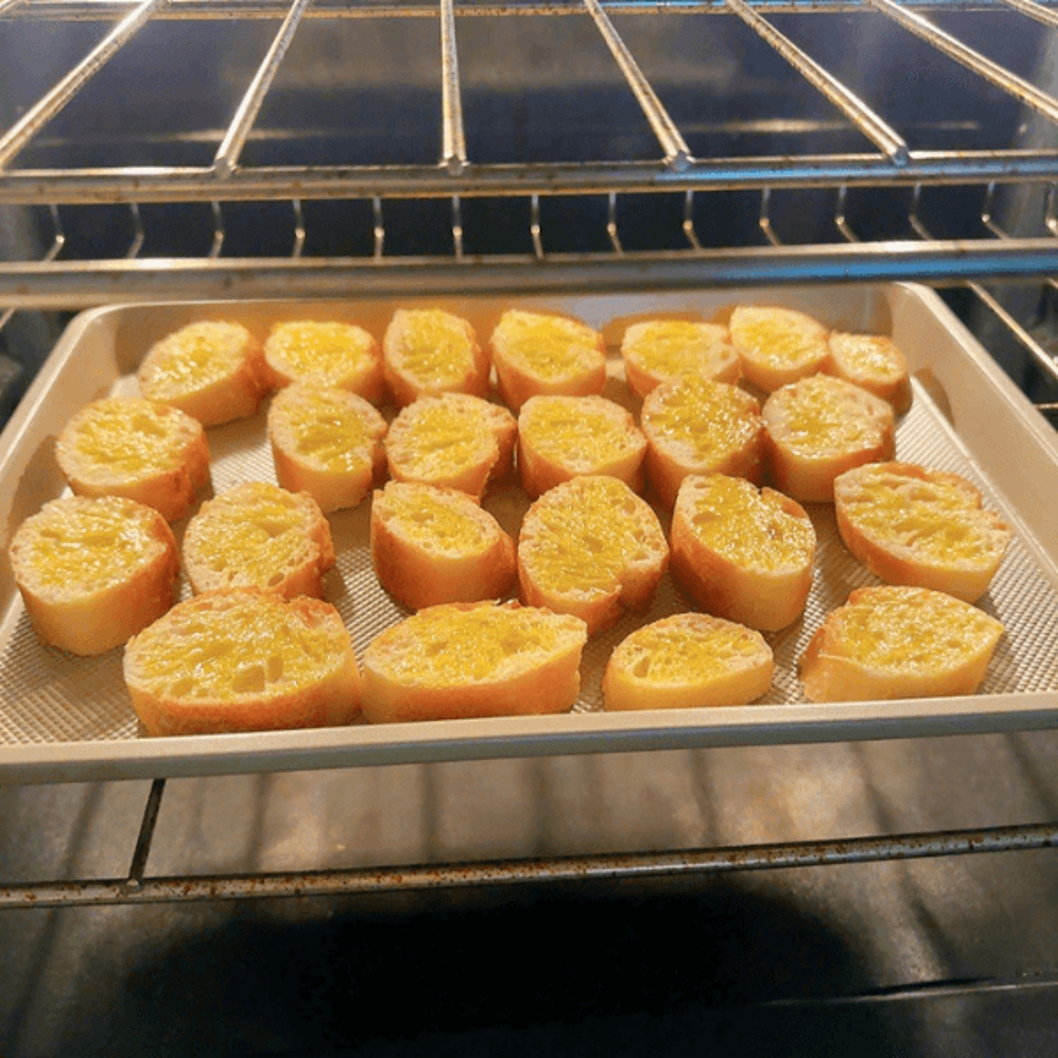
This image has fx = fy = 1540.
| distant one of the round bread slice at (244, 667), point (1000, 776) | point (1000, 776) |
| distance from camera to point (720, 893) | 27.6 inches |
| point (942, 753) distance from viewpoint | 28.1 inches |
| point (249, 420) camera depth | 29.8 inches |
